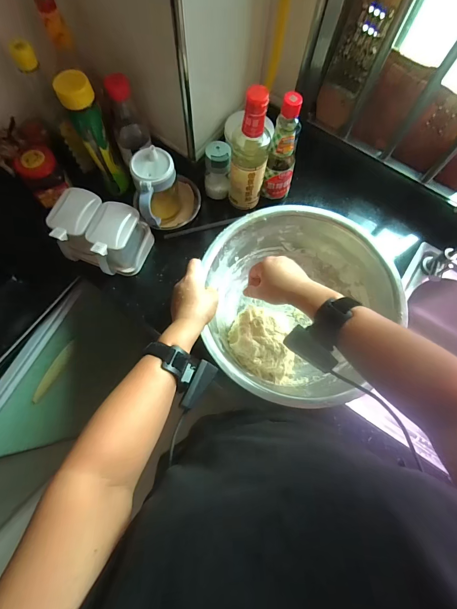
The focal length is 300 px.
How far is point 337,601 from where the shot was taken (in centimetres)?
14.3

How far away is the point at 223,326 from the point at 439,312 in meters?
0.704

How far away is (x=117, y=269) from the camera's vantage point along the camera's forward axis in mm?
583

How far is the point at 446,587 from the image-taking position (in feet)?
0.441

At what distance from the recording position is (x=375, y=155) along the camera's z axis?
65.0 centimetres

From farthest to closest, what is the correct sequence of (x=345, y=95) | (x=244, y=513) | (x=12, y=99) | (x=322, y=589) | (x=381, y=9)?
(x=345, y=95) → (x=12, y=99) → (x=381, y=9) → (x=244, y=513) → (x=322, y=589)

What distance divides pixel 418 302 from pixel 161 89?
0.870 metres

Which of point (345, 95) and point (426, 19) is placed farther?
point (345, 95)

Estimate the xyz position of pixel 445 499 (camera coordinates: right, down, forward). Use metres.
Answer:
(0.130, 0.117, 0.179)

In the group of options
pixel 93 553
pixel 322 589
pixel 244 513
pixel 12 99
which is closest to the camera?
pixel 322 589

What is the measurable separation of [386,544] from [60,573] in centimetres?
21.6

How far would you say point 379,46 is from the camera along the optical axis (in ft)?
1.686

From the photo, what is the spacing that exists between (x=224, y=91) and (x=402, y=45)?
32.7cm

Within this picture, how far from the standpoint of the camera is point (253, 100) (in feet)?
1.420

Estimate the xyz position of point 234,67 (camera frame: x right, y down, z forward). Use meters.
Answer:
(0.010, -0.428, 0.542)

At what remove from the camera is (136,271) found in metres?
0.595

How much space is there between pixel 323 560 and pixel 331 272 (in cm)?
51.5

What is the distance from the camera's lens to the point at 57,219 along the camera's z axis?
1.730 feet

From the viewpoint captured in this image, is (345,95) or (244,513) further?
(345,95)

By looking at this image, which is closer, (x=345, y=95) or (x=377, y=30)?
(x=377, y=30)

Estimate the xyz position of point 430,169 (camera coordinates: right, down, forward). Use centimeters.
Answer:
(41.1, -27.5, 61.2)

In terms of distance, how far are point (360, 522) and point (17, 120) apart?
29.63 inches

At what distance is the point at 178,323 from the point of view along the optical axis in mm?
422
